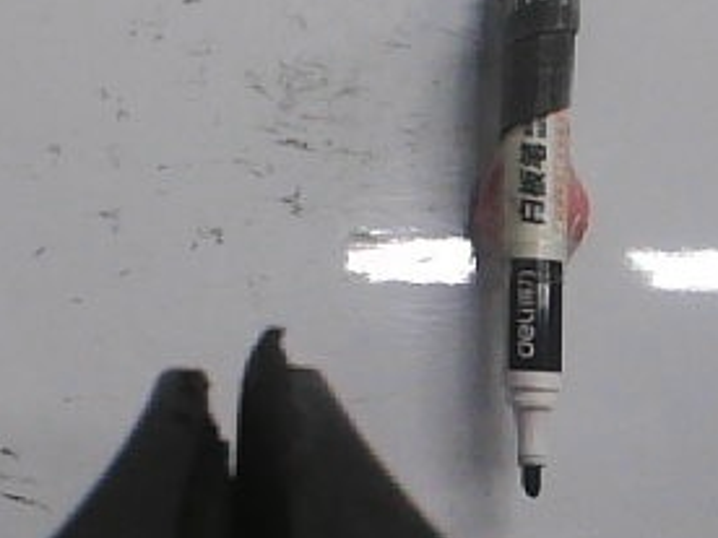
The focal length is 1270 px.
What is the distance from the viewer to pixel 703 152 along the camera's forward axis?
1.193ft

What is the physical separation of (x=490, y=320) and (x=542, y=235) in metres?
0.037

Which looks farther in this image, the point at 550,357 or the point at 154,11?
the point at 154,11

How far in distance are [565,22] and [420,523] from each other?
0.838 feet

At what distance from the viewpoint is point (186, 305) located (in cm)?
34.5

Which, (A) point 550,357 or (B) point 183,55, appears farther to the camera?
(B) point 183,55

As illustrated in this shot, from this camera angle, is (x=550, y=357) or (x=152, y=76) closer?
(x=550, y=357)

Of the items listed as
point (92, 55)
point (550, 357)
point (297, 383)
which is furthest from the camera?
point (92, 55)

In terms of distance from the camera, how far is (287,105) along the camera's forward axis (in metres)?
0.350

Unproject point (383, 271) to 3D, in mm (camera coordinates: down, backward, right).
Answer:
(1, -351, 7)

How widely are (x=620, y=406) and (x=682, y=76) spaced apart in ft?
0.306

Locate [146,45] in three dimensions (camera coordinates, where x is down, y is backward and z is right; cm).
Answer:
(-6.2, -34.7, -5.9)

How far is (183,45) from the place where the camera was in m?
0.348

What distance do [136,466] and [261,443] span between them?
0.043 feet

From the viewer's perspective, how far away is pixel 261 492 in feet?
0.351

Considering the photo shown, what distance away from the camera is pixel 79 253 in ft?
1.124

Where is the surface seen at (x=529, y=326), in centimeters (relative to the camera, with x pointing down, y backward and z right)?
(1.4, -32.4, 4.2)

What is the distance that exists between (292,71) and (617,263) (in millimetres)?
104

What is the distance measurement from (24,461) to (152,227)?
7.1 centimetres

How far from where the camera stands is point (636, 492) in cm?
35.7

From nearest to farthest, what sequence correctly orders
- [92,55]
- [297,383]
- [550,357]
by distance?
[297,383] → [550,357] → [92,55]

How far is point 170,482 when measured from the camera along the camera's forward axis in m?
0.098

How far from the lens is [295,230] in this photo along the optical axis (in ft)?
1.145
